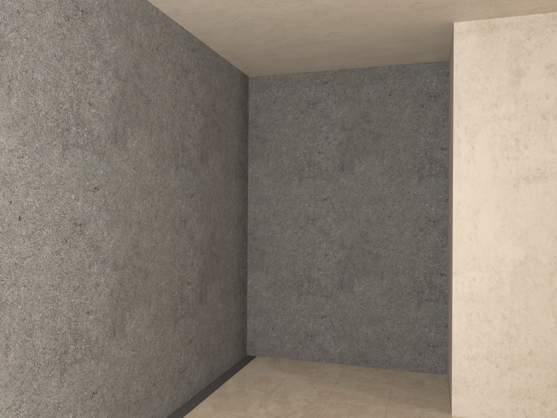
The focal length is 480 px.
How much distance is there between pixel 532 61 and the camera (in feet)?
9.64

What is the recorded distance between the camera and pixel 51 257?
209 cm

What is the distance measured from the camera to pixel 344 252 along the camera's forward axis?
407 cm

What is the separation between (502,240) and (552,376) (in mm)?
858

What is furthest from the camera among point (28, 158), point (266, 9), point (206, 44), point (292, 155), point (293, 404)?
point (292, 155)

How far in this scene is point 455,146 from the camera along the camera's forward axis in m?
3.07

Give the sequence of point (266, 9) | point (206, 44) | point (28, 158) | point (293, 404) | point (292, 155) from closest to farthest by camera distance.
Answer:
point (28, 158)
point (266, 9)
point (293, 404)
point (206, 44)
point (292, 155)

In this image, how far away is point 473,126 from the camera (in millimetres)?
3033

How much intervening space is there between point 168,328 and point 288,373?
1244 mm

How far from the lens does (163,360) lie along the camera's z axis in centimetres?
297

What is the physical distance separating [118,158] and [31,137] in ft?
1.90

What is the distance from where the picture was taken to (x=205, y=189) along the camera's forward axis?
3.52 meters

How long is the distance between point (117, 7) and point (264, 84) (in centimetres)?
192

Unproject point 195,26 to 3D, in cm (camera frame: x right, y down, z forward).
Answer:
(-55, -120, 317)

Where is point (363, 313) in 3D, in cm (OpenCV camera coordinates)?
(71, 87, 402)

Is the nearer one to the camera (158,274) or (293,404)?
(158,274)

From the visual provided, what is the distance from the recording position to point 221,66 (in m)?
3.77

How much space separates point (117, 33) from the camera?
2515 millimetres

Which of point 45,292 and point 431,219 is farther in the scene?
point 431,219

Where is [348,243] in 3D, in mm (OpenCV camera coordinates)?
(593, 291, 4064)

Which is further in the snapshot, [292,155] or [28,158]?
[292,155]

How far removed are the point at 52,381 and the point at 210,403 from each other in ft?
4.51

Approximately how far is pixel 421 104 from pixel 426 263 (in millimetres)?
1282
